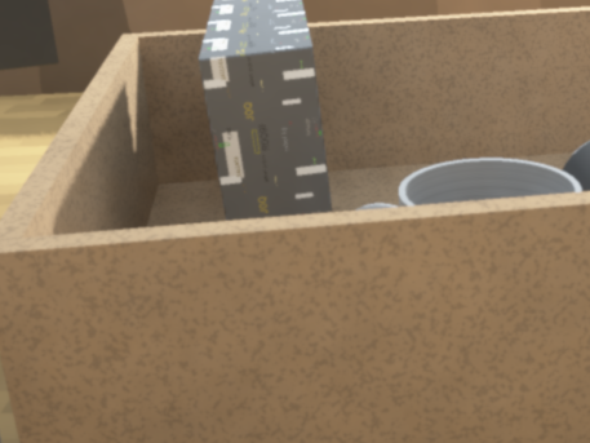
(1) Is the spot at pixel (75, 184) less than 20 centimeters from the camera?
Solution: No.
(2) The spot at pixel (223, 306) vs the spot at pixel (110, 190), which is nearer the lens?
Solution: The spot at pixel (223, 306).
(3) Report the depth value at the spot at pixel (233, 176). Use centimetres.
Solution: About 52.2 centimeters.
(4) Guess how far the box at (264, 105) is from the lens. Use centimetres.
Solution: About 50.8 centimeters.
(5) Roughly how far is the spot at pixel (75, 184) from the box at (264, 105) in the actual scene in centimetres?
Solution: About 10.5 centimeters.
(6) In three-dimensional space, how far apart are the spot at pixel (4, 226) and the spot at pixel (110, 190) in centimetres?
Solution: About 17.6 centimeters.
